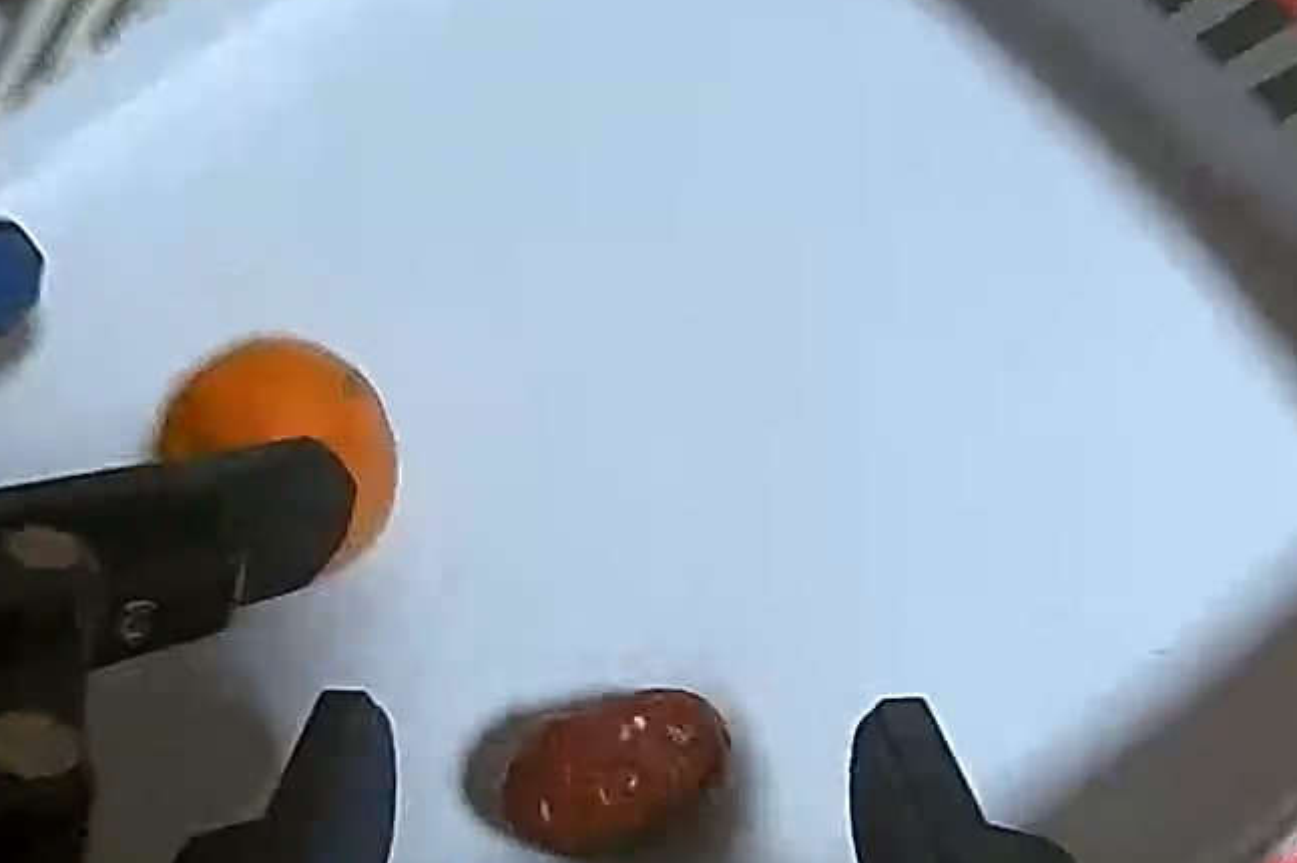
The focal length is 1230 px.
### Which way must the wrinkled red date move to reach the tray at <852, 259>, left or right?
Right.

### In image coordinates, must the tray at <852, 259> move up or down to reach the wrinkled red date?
Down.

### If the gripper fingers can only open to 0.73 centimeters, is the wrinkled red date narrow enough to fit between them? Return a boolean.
False

